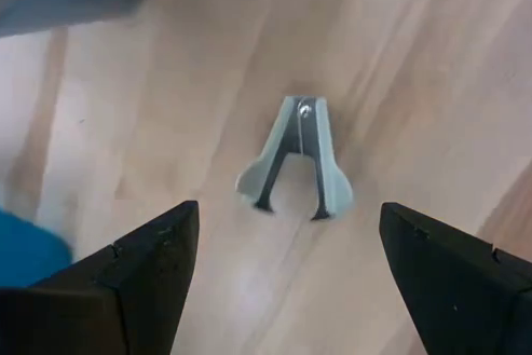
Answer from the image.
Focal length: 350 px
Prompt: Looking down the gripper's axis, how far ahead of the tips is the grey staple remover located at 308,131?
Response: Roughly 0.055 m ahead of the tips.

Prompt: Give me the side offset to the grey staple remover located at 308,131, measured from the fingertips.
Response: Close to 0.011 m right.

